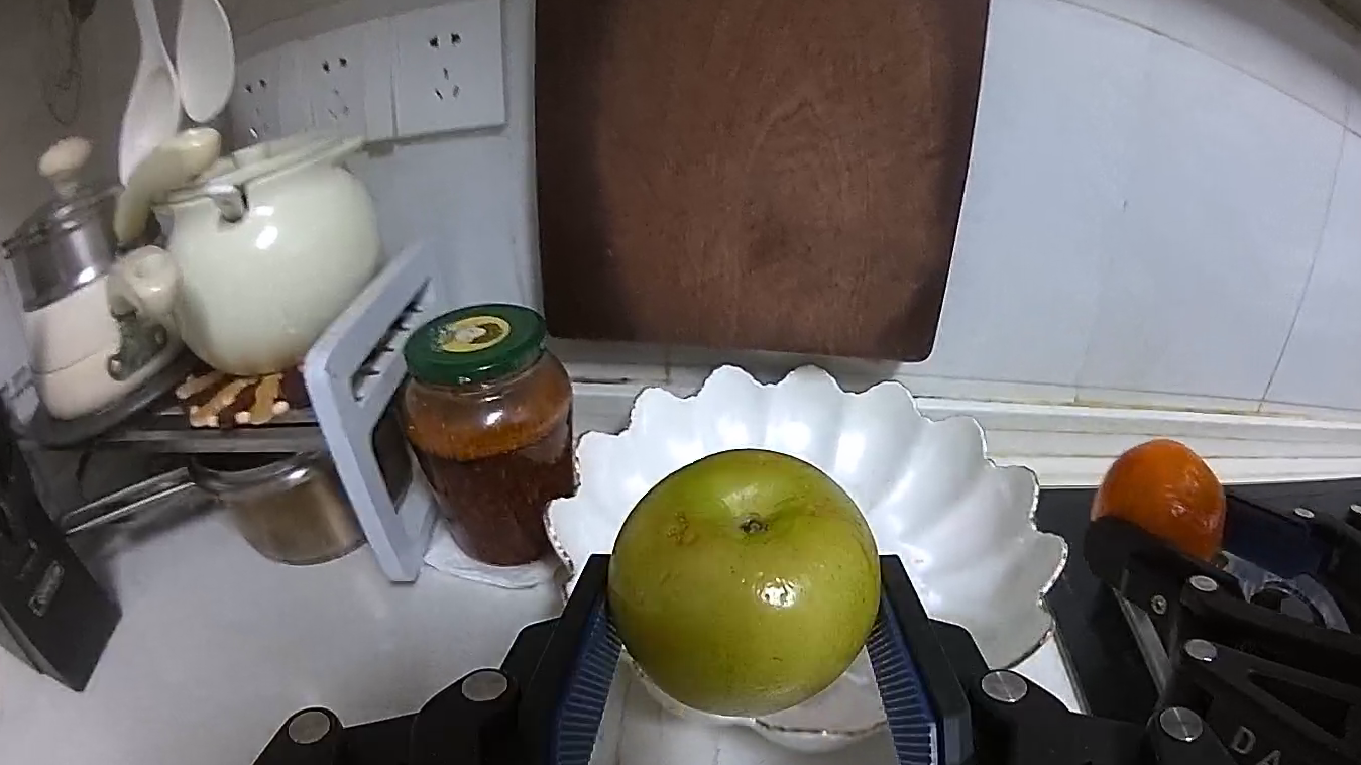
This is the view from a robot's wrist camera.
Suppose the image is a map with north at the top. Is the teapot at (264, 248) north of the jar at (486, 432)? Yes.
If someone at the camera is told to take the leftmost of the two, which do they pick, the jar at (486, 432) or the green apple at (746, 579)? The jar.
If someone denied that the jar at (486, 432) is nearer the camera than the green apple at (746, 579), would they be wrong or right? Right.
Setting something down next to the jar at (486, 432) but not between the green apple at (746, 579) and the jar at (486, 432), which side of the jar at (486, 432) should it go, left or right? Left.
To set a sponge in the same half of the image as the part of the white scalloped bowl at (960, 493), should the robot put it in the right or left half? Right.
